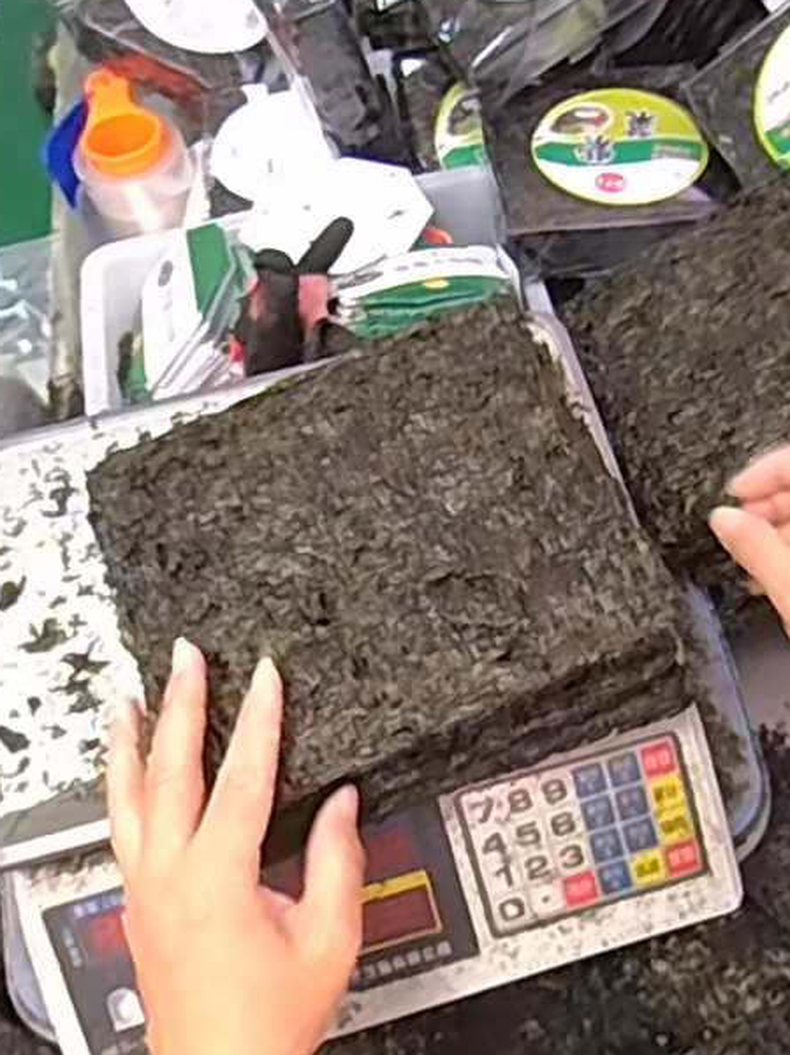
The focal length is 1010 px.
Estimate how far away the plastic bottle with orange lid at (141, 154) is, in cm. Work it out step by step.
Endpoints: (101, 69), (156, 232)
True span ~ 17.9 cm
Span in pixels = sqrt((156 - 101)**2 + (232 - 69)**2) = 172 px
Depth = focal length * true span / span in pixels = 1010 * 17.9 / 172 = 105.1 cm
